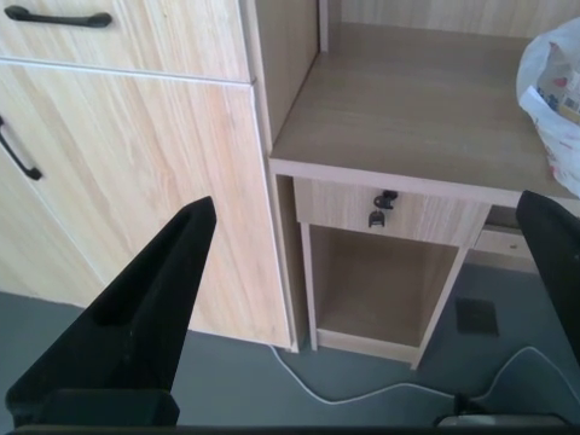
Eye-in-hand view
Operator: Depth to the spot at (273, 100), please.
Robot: 51.2cm
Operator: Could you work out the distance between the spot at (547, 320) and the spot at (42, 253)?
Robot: 120.7cm
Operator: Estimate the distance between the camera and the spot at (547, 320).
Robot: 97.3cm
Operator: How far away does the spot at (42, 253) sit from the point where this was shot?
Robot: 84.1cm
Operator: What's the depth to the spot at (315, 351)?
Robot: 98.9cm
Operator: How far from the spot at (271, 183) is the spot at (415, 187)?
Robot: 19.9cm
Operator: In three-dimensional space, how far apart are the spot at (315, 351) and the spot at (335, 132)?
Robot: 63.2cm
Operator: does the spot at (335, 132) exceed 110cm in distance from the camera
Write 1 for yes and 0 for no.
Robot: 0
